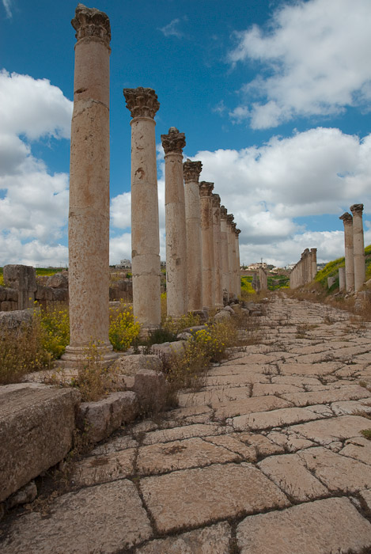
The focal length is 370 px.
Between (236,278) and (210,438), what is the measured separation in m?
21.9

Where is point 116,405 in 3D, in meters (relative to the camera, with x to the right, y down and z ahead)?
(-0.67, 1.24, 3.59)

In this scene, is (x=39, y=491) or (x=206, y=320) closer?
(x=39, y=491)

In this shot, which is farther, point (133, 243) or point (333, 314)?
point (333, 314)

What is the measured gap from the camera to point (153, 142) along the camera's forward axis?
850cm

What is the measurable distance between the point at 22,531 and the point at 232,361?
5631 mm

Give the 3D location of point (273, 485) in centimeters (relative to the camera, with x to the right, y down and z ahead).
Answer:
(60, 142, 253)

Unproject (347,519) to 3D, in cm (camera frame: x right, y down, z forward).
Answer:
(94, 141, 215)

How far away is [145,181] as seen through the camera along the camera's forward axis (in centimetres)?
830

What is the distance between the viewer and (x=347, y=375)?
5852mm

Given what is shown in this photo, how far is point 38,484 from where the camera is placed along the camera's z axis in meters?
2.62

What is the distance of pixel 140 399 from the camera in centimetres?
413

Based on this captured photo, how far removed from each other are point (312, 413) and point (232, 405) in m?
0.90

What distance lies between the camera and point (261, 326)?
41.8ft

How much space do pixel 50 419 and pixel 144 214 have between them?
5999 mm

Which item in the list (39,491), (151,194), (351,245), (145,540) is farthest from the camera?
(351,245)

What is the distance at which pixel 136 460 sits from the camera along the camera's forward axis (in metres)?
2.95

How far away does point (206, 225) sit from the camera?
15.0 metres

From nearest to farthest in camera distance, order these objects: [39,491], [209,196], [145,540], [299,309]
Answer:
[145,540]
[39,491]
[209,196]
[299,309]

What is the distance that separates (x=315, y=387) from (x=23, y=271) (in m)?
8.38

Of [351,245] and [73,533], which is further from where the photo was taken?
[351,245]

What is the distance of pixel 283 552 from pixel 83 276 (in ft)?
13.4

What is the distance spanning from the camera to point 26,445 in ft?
8.14
